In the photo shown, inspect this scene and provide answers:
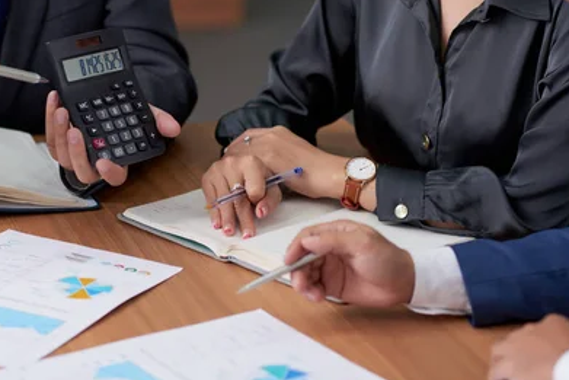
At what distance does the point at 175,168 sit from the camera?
1755mm

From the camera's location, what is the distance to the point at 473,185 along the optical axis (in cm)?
156

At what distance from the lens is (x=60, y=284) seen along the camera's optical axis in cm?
133

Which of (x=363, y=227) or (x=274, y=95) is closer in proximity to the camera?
(x=363, y=227)

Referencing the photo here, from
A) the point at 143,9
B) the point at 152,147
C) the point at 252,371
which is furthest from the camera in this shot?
the point at 143,9

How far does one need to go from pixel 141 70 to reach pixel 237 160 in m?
0.33

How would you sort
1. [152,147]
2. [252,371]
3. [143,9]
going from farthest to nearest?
[143,9], [152,147], [252,371]

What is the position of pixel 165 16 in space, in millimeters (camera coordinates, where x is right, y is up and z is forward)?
(-194, 282, 1948)

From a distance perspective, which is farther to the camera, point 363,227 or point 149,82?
point 149,82

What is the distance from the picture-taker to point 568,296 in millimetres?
1337

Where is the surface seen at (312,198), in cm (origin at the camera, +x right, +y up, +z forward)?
(4, -1, 164)

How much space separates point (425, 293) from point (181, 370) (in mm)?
300

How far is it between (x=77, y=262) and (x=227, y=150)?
37 cm

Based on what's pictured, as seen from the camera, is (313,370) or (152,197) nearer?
(313,370)

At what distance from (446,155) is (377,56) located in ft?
0.61

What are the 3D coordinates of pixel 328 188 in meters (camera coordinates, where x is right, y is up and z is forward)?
(0.06, 0.00, 1.61)

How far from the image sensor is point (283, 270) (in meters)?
1.28

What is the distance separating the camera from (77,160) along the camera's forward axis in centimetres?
155

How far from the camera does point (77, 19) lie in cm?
193

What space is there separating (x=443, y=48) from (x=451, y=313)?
20.9 inches

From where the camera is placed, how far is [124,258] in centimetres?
142

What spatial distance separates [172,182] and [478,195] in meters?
0.43

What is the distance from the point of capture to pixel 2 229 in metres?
1.50
